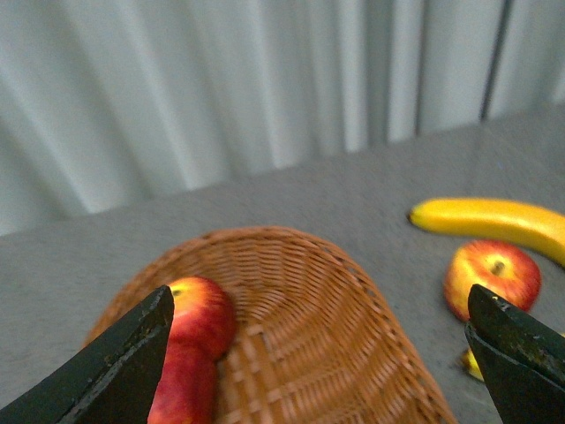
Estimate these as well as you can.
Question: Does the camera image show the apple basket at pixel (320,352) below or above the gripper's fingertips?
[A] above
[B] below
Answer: B

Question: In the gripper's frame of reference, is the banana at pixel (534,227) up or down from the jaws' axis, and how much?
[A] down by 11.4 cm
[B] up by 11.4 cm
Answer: A

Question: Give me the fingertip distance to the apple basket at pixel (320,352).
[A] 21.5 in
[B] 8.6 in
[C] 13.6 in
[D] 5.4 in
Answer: B

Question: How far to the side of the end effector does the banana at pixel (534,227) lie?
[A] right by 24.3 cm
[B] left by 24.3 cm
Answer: A

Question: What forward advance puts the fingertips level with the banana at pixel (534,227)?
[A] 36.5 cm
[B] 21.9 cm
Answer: B

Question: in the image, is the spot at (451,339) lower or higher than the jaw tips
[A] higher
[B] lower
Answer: B

